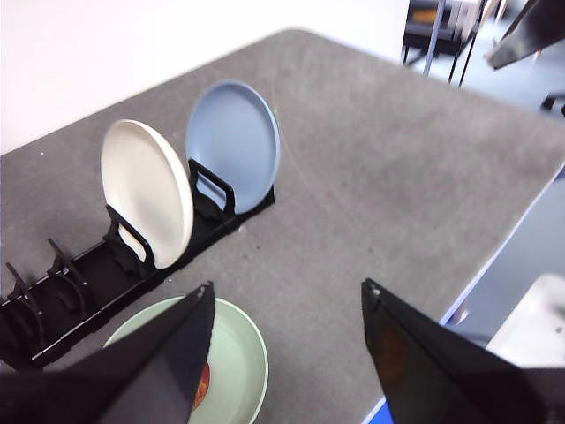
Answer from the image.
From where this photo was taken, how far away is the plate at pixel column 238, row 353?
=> Maybe 48.6 centimetres.
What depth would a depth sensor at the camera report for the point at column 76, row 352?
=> 49.9 centimetres.
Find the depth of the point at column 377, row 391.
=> Maybe 45.4 centimetres.
